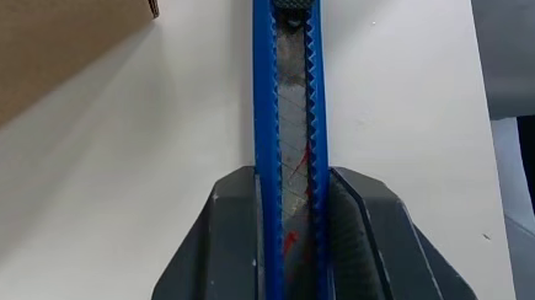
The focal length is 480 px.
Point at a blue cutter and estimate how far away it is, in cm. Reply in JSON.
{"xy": [285, 119], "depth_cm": 10.3}
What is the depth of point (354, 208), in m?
0.078
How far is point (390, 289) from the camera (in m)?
0.063
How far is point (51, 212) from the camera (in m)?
0.118
